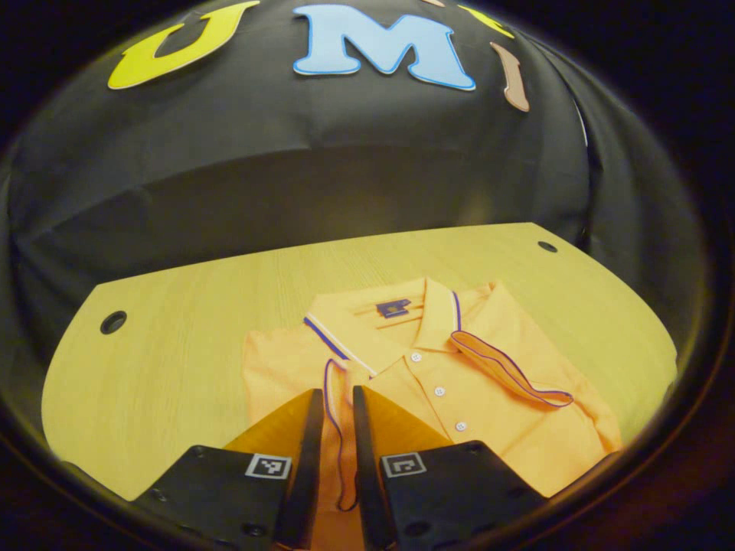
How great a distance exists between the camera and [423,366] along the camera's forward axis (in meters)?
0.195

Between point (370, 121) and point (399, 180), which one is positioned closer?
point (370, 121)

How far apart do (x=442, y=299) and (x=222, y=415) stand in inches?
9.94

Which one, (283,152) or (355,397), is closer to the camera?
(355,397)

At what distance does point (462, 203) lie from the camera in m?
0.509

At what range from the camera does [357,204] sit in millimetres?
438

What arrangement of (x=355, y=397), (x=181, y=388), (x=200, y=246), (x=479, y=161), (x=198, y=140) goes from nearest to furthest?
(x=355, y=397), (x=181, y=388), (x=198, y=140), (x=200, y=246), (x=479, y=161)

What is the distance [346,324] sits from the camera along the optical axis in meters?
0.232

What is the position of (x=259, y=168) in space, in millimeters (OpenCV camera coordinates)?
(-175, -207, 346)

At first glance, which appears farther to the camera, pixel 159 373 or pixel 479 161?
pixel 479 161

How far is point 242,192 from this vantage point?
357 millimetres

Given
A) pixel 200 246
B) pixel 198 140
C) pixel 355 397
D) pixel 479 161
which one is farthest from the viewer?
pixel 479 161

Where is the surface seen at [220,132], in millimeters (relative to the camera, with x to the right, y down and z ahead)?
(-233, -278, 289)

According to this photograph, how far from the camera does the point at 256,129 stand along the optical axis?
30.8 cm

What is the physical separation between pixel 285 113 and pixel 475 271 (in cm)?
42.1

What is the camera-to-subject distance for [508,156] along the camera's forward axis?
1.553 feet

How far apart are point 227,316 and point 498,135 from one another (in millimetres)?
680

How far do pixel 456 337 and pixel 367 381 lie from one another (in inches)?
3.61

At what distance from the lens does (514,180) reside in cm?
51.9

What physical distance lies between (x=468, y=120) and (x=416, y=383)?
557 millimetres

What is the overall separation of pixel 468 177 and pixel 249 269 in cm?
49.3

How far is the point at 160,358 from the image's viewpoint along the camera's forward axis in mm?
178

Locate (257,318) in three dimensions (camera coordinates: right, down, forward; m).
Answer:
(-0.122, 0.055, 0.250)
